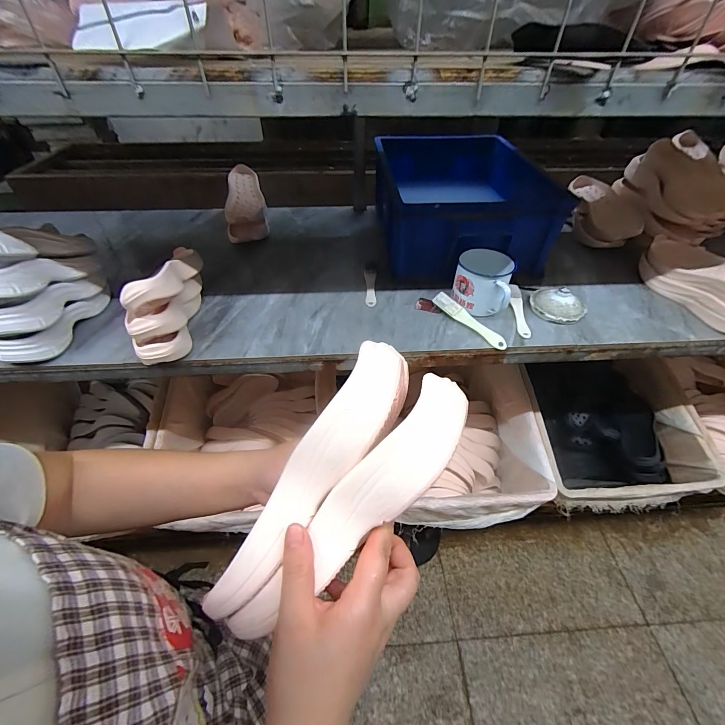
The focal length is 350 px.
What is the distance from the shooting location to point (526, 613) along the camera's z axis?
1.130 meters

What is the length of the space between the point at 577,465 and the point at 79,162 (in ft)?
9.142

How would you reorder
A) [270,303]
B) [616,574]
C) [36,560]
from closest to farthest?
[36,560] < [270,303] < [616,574]

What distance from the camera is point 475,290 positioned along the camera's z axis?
0.652 m

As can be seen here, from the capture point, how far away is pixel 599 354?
654mm

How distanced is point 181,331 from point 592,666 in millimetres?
1441

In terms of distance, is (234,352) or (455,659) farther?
(455,659)

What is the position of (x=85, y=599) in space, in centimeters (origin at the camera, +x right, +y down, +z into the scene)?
(-15.7, 13.4, 19.9)

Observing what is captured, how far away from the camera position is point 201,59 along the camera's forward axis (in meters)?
0.330

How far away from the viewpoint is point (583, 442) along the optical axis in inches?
43.77

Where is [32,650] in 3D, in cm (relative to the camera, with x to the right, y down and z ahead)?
(-16.1, 14.1, 17.2)

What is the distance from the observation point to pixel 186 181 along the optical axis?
1683 millimetres

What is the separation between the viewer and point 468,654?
1060 millimetres

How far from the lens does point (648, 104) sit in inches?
14.70

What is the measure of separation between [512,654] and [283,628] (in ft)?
3.977

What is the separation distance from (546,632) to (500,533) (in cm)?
29.7

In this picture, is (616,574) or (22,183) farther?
(22,183)

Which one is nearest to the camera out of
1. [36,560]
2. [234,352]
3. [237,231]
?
[36,560]

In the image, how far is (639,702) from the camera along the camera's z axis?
3.266ft

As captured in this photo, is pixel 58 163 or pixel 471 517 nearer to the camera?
pixel 471 517

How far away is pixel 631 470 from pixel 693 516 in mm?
641

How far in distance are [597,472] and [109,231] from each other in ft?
5.443

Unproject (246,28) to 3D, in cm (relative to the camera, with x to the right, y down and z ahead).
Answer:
(-12.7, -36.4, 38.4)
